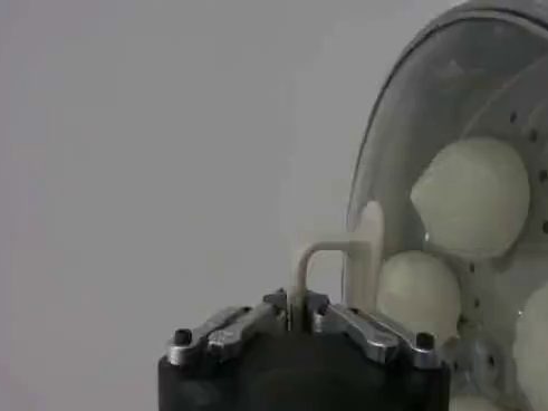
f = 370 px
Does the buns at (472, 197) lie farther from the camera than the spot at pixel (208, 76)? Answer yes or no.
no

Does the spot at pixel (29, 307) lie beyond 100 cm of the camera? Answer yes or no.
no

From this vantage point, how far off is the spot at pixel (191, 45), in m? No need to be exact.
0.49 m

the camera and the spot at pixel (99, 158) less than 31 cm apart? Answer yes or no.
no

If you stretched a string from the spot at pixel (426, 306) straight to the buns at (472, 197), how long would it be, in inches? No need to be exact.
4 in

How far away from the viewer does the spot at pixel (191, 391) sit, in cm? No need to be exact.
11 cm

